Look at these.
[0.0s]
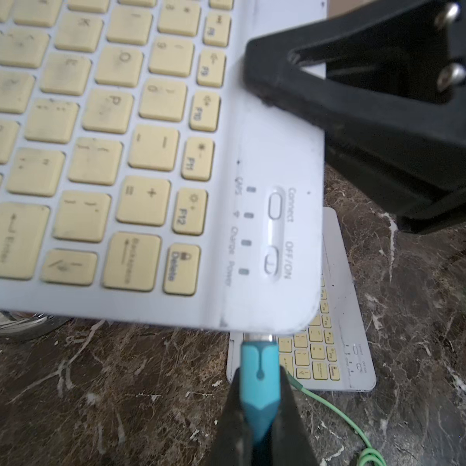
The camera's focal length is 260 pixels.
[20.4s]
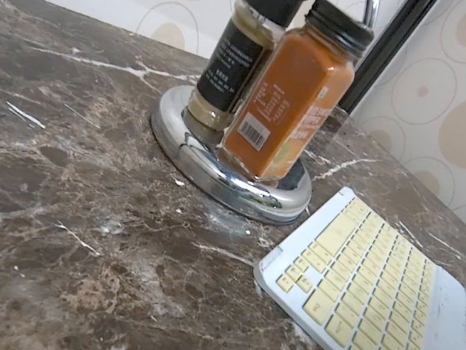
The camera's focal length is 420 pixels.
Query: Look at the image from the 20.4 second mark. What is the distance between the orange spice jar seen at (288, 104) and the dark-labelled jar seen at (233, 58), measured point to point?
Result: 55 mm.
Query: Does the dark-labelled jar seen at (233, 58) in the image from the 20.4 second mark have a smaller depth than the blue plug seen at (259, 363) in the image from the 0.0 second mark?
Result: No.
